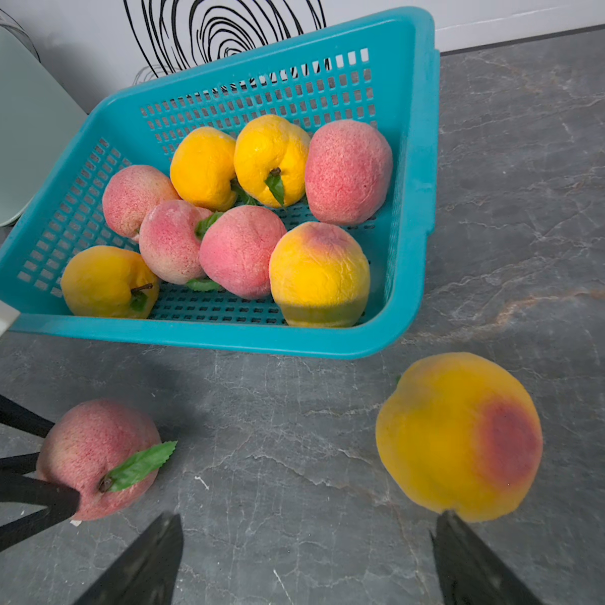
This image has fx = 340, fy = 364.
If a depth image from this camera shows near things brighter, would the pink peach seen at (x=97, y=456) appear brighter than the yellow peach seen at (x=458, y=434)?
No

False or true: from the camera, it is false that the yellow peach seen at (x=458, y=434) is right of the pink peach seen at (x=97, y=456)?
False

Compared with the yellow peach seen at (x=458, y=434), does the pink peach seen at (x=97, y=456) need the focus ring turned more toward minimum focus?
No

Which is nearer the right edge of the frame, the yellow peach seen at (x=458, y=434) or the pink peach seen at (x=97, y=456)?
The yellow peach

